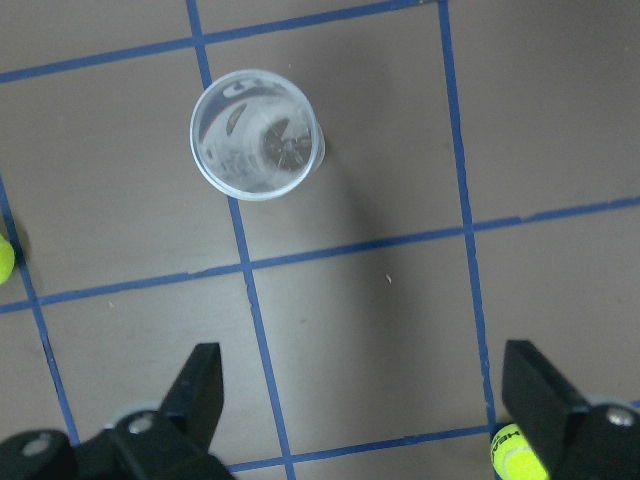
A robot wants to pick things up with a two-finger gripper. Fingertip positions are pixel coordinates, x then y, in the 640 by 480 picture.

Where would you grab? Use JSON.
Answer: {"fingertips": [[246, 203], [273, 66]]}

